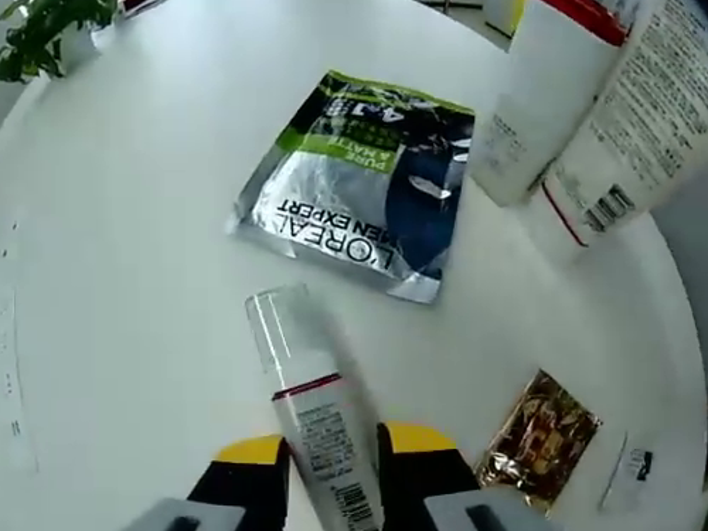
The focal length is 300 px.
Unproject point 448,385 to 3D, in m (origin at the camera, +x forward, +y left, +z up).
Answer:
(0.125, -0.044, -0.054)

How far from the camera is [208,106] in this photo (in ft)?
0.66

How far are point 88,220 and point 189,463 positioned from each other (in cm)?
19.3

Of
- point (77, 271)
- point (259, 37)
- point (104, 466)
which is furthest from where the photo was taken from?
point (259, 37)

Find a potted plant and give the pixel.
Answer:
(44, 21)

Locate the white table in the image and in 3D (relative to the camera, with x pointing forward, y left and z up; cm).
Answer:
(122, 305), at (13.7, 13.6, -2.1)

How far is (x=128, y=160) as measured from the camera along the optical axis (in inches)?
7.18

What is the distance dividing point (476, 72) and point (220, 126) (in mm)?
228

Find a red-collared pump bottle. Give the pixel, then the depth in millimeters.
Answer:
[544,92], 90 millimeters

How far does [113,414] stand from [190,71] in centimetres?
31.7

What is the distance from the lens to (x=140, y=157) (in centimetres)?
18.2

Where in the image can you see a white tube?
(653, 106)

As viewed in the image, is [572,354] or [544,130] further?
[572,354]

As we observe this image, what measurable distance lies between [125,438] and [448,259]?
7.97 inches

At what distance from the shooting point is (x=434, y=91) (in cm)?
20.3

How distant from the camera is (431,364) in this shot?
129 mm

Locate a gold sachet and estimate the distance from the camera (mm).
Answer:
[544,439], 111 mm

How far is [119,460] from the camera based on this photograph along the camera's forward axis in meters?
0.10

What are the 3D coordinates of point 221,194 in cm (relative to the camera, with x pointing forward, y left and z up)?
(16.3, 7.8, 4.4)

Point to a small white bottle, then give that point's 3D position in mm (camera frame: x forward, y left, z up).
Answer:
(299, 375), at (101, 19, -40)

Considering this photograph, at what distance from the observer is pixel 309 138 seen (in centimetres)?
17.3

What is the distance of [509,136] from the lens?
0.12 m
